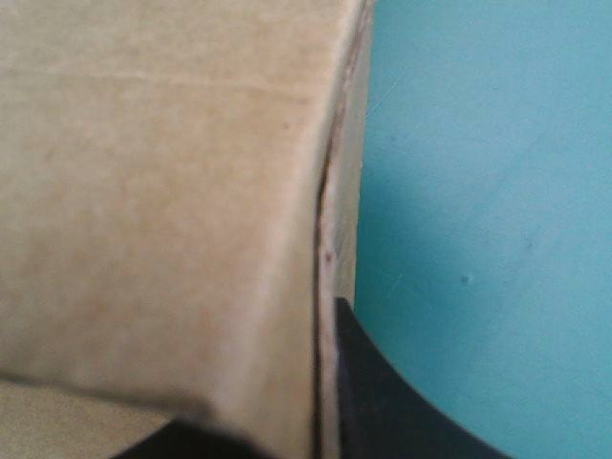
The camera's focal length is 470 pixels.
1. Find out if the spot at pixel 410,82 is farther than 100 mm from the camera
Yes.
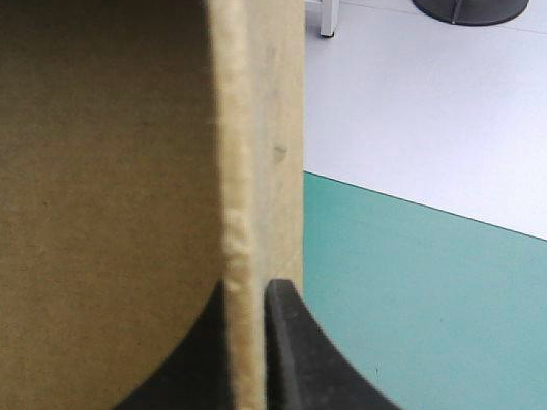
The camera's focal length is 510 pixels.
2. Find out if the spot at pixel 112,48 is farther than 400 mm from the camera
No.
